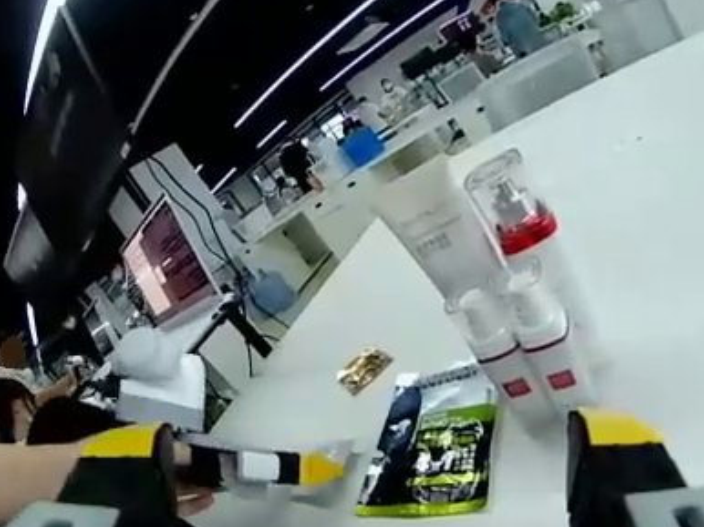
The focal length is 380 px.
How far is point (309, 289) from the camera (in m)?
3.687
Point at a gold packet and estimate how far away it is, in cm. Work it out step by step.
Location: (362, 371)
Edge pixels: (344, 386), (382, 351)
Size in the image = sqrt((382 - 344)**2 + (386 - 351)**2) = 52 px
Actual size ~ 6.3 cm
Distance = focal length * actual size / size in the image = 380 * 6.3 / 52 = 46.0 cm
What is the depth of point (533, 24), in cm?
297.7
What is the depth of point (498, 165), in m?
0.212
